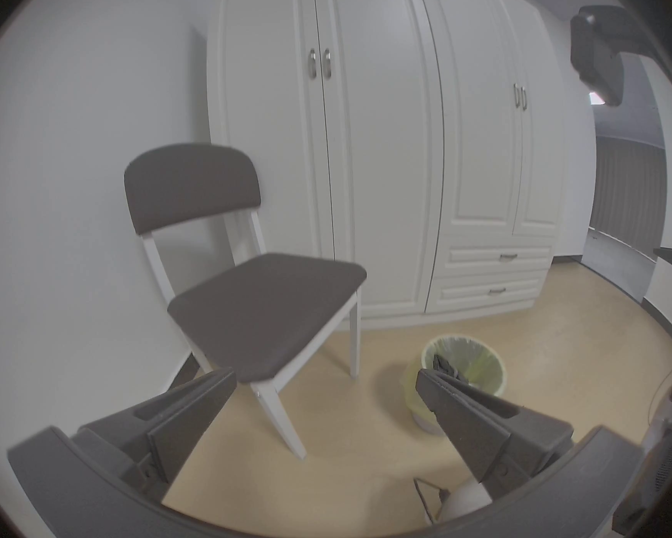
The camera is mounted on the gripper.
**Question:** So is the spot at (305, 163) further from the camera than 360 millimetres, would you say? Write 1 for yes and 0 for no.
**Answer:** 1

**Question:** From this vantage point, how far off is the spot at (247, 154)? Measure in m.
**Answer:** 0.569 metres from the camera.

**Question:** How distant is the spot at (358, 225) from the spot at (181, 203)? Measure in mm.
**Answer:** approx 539 millimetres

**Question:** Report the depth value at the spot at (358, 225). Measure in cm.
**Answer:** Its depth is about 69.1 centimetres.

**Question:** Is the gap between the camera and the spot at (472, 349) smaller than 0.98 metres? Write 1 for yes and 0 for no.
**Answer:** 1

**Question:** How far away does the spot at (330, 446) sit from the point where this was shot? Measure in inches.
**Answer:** The spot at (330, 446) sits about 17.6 inches away.

